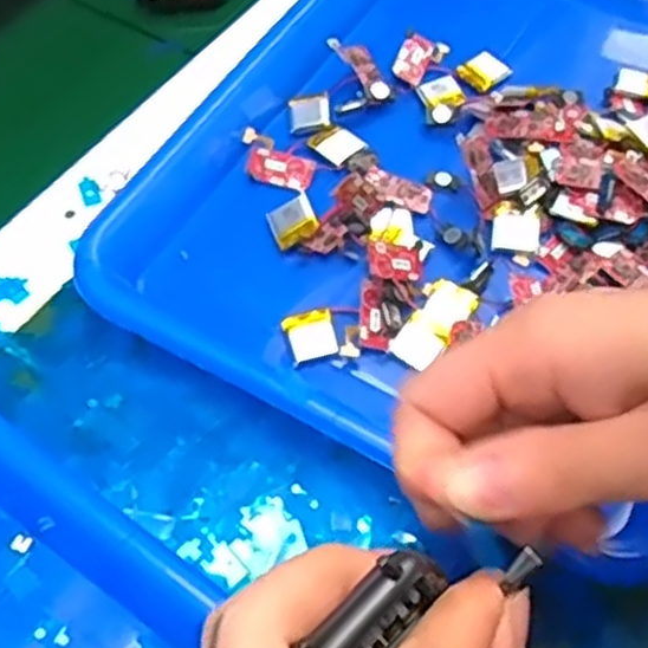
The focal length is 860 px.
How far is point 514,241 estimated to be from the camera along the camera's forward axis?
0.359 m

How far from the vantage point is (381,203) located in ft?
1.196

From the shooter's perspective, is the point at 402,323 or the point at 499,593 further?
the point at 402,323

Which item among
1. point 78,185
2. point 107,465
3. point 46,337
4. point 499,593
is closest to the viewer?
point 499,593

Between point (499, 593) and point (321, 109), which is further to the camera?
point (321, 109)

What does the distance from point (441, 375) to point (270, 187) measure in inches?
7.23

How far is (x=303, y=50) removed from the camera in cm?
39.9

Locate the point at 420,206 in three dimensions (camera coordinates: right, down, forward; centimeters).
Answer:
(4.2, -5.1, 37.1)

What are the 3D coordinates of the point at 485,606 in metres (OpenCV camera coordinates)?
(0.036, 0.063, 0.194)

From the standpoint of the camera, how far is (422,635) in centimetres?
18.1

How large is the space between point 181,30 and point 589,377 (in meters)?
0.329

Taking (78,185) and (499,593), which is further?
(78,185)

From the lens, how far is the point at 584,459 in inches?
7.99

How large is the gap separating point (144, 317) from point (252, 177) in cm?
9.1

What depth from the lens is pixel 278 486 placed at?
1.033 feet

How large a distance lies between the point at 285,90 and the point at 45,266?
0.136 meters

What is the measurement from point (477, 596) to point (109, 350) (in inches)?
7.72

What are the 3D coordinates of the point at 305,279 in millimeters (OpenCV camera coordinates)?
(-7, -18, 357)

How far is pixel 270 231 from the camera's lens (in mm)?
369

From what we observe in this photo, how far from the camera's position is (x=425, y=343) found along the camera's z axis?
334 mm

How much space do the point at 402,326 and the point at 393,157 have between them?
0.092 m

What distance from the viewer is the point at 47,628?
0.290 metres

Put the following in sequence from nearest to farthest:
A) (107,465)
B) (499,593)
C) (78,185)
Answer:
(499,593) < (107,465) < (78,185)
